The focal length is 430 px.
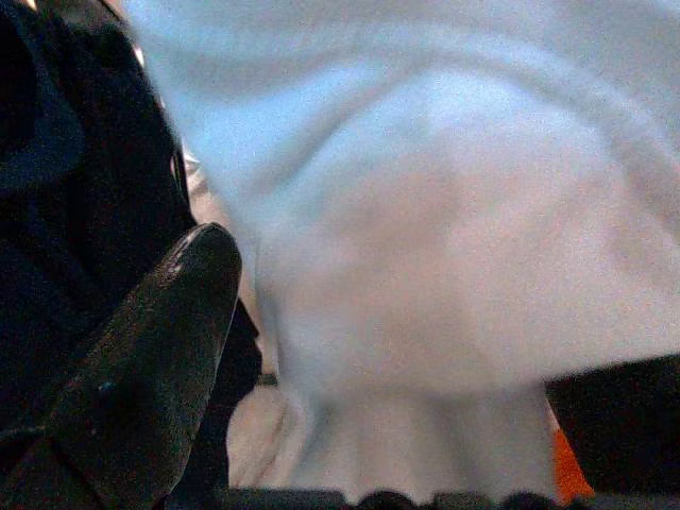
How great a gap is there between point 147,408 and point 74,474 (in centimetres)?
1.1

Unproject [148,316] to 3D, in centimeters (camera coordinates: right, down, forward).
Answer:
(-3.0, 1.0, 6.8)

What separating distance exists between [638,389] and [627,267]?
19 millimetres

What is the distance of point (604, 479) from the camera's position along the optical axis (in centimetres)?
6.8

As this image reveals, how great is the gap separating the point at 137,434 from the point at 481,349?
0.180 ft

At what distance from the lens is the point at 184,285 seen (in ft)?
0.25

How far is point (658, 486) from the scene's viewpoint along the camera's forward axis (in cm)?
6.3

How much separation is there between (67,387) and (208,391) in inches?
1.04

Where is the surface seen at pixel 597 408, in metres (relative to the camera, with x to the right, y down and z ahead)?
(0.042, 0.025, 0.068)

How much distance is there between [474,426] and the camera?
0.266 feet

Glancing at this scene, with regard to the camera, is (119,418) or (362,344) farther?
(362,344)

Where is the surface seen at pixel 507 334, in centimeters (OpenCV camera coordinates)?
(2.8, 1.4, 7.0)

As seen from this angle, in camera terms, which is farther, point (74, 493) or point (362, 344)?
point (362, 344)

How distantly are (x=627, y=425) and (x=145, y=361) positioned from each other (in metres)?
0.07

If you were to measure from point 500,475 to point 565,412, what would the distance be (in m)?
0.02

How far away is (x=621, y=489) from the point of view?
0.07 m

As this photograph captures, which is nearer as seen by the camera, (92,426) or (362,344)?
(92,426)

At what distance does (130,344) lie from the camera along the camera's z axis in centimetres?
6.3

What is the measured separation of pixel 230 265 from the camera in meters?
0.09

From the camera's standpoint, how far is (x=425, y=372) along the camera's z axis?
0.08 meters

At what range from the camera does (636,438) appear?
64 millimetres
